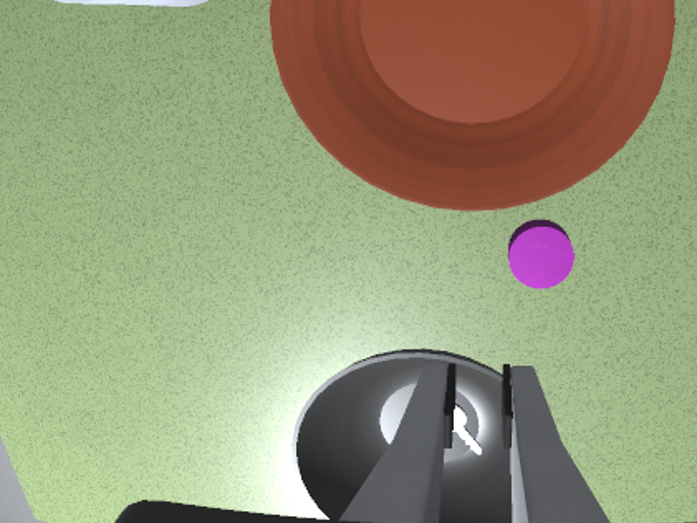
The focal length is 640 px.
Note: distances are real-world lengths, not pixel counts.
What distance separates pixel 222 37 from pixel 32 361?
1.022 feet

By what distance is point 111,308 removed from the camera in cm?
45.2

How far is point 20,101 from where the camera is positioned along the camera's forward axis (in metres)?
0.41

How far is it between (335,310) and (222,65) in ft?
0.56

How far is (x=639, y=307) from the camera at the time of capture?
1.216ft

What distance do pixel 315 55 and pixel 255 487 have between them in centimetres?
32.9

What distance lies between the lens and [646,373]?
38.5 centimetres

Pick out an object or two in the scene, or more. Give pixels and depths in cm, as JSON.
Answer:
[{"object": "cap", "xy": [540, 254], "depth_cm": 35.7}, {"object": "bowl", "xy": [371, 419], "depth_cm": 43.2}, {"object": "key", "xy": [464, 431], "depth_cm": 41.7}, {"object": "plate", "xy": [472, 33], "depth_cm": 33.4}]

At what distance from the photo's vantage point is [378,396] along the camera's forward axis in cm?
42.4

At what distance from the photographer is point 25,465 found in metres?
0.54

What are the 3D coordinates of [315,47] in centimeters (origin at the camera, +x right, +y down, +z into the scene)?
(-2.1, -12.0, 34.5)

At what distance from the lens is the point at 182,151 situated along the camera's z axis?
398 mm

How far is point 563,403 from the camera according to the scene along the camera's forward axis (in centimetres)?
40.4

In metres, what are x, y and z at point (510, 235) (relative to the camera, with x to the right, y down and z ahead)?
(0.097, -0.016, 0.373)
